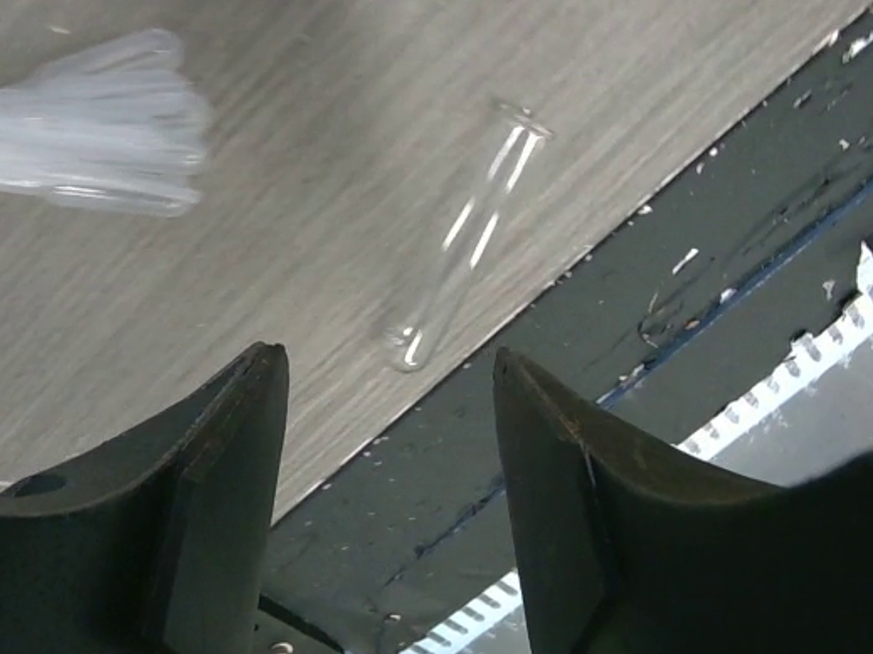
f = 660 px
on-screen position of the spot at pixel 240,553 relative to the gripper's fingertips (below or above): below
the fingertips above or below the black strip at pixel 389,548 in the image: above
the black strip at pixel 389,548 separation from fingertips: 17.4 centimeters
